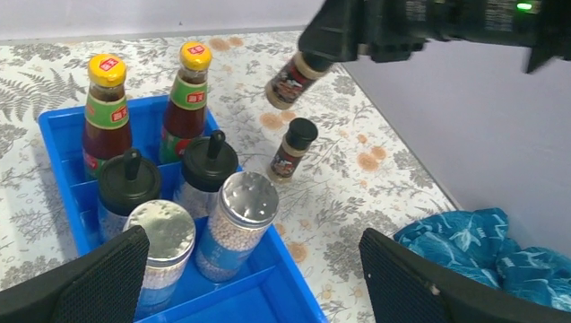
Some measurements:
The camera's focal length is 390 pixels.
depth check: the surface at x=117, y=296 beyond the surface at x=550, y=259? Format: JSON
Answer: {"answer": false}
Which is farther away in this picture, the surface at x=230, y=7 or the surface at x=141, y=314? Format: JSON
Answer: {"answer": "surface at x=230, y=7"}
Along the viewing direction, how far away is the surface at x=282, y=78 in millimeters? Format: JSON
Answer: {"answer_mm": 433}
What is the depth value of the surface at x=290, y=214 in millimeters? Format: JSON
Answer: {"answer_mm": 556}
